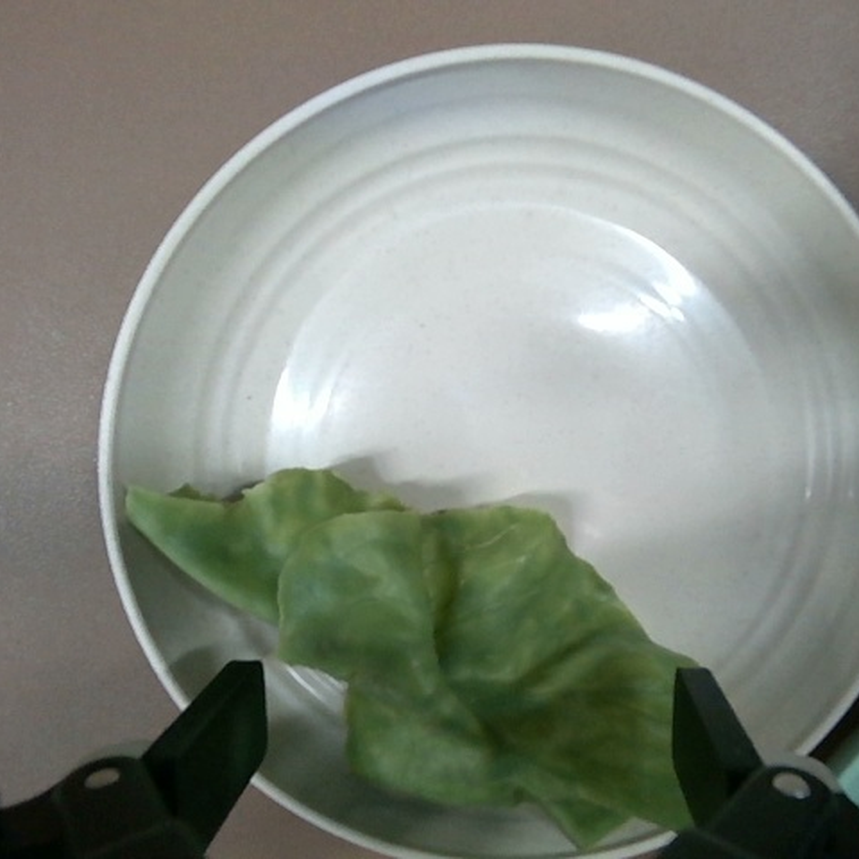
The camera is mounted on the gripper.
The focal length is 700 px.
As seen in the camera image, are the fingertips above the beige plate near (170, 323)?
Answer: no
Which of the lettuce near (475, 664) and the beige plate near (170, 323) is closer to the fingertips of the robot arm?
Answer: lettuce
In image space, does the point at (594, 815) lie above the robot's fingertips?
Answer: no
